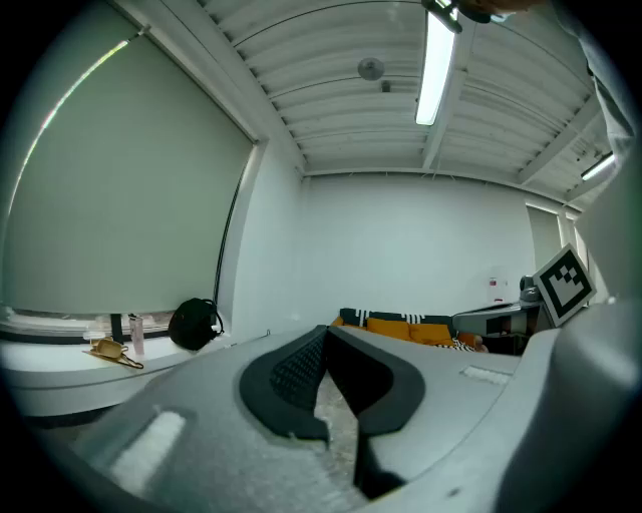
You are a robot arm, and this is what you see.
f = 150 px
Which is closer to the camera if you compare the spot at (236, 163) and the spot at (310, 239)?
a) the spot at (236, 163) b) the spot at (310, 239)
a) the spot at (236, 163)
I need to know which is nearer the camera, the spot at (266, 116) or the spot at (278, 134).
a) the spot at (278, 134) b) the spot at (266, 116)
b) the spot at (266, 116)
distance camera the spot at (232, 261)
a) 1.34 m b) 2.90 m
a) 1.34 m
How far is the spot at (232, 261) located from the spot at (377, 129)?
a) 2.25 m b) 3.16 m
a) 2.25 m
